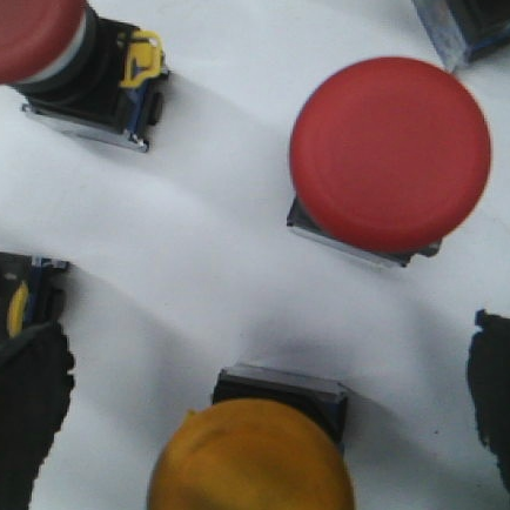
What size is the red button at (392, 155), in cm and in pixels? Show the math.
Physical size ≈ 3.7 cm
Edges: (290, 155), (489, 155)
Apparent size = 489 − 290 = 199 px
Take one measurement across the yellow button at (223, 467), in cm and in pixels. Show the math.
Physical size ≈ 3.5 cm
Edges: (155, 467), (344, 467)
Apparent size = 344 − 155 = 189 px
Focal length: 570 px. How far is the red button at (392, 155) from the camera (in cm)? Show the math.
Distance = focal length × physical size ÷ apparent size = 570 × 3.7 ÷ 199 = 10.6 cm
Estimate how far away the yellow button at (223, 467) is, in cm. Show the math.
Distance = focal length × physical size ÷ apparent size = 570 × 3.5 ÷ 189 = 10.6 cm
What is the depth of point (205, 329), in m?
0.18
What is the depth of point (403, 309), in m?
0.18
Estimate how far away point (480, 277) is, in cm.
17.8
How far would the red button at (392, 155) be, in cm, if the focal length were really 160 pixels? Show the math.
Distance = focal length × physical size ÷ apparent size = 160 × 3.7 ÷ 199 = 3.0 cm
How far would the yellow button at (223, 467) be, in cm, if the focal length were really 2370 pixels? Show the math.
Distance = focal length × physical size ÷ apparent size = 2370 × 3.5 ÷ 189 = 43.9 cm
